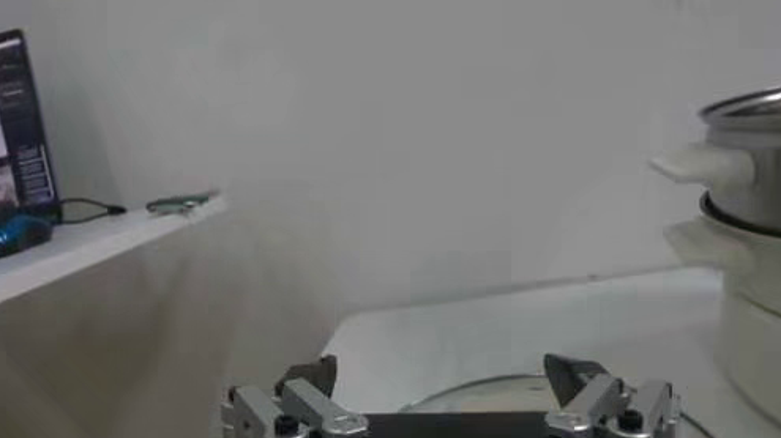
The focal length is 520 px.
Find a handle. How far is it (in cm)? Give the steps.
Position in the image: (713, 166)
Opposite edges: (659, 156), (754, 174)
Size in the image = sqrt((754 - 659)**2 + (174 - 156)**2) = 97 px
Real size ~ 6.6 cm
Distance from the camera = focal length * real size / size in the image = 520 * 6.6 / 97 = 35.4 cm
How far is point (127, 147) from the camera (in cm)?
74.6
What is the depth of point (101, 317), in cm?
82.1
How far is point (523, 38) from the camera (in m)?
0.632
